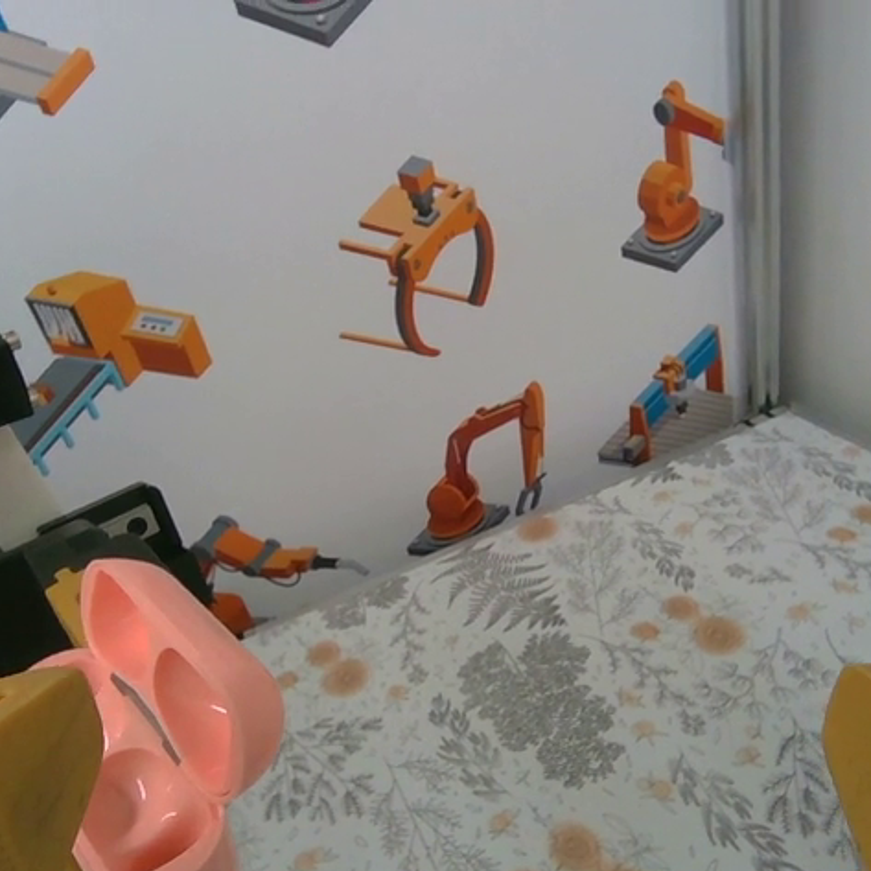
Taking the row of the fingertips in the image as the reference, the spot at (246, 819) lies below it.
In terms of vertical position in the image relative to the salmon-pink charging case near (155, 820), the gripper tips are further up.
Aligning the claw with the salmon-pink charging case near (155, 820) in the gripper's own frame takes 5.0 cm to the left and 3.6 cm down.
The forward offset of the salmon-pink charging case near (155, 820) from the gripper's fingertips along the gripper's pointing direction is 1 centimeter.
